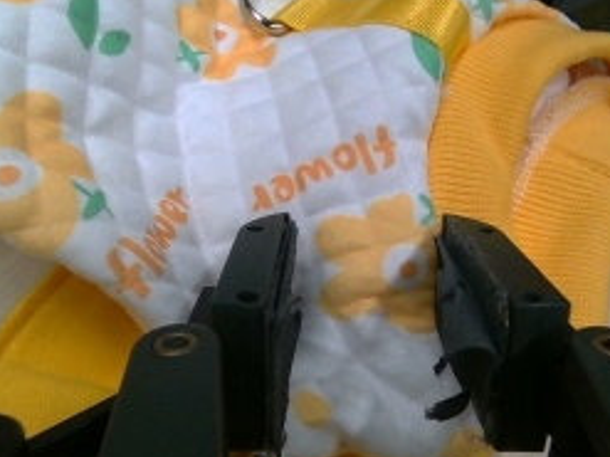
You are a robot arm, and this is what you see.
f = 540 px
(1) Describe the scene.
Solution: Two black gripper jaws are positioned over white quilted fabric printed with orange flowers, green leaves and the word "flower". Yellow ribbed fabric lies on the right, and a yellow strap with a metal ring is at the top.
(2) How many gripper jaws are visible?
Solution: Two jaws
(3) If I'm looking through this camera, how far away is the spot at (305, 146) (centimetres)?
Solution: 10.1
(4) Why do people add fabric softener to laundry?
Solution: It makes clothes feel softer and helps reduce static cling.
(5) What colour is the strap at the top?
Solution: The strap at the top is yellow.
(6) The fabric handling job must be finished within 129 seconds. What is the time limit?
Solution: 129 seconds
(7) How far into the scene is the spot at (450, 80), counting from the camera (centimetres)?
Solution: 11.0
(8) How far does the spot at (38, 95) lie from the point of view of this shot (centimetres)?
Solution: 9.1
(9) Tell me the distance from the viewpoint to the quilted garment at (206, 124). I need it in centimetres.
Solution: 10.9
